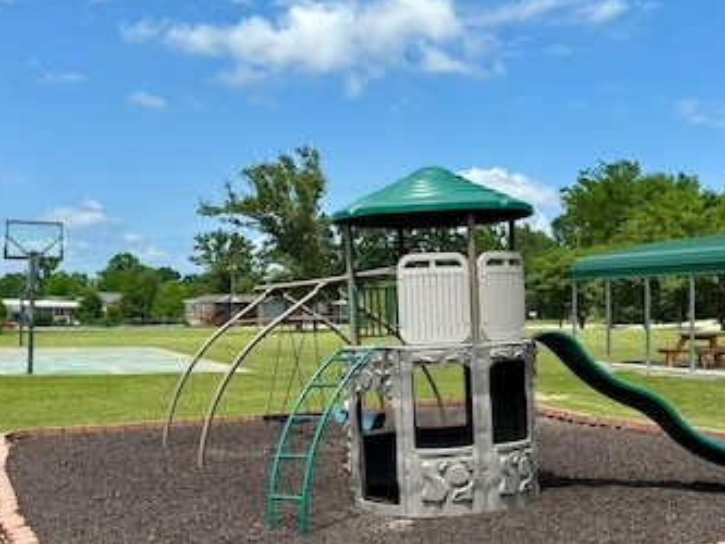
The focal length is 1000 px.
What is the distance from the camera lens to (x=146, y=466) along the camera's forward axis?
31.0 ft

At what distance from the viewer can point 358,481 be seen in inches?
299

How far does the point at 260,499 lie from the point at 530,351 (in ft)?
7.76

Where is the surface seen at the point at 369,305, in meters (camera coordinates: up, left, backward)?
(-0.41, -0.09, -12.06)

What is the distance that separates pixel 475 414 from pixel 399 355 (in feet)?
2.26

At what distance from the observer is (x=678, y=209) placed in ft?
152

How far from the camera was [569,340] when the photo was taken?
774 cm

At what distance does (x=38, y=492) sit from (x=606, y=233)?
5794 centimetres

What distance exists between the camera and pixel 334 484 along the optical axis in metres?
8.43

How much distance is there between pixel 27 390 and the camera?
17.9 metres

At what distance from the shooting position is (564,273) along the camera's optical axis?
47.1m

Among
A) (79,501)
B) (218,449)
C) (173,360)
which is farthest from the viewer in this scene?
(173,360)

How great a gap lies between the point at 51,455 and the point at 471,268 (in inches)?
204

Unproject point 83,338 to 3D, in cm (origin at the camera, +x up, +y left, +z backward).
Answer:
(-295, 1223, -4487)

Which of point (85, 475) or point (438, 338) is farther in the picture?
point (85, 475)

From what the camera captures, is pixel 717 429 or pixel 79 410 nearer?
pixel 717 429

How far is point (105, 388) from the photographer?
720 inches

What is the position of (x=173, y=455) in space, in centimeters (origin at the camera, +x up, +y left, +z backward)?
(-184, 188, -1008)

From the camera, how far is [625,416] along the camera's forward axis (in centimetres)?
1215

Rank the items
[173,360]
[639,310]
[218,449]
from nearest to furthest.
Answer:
1. [218,449]
2. [173,360]
3. [639,310]

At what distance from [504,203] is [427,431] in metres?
3.56

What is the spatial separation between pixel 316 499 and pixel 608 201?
188 feet
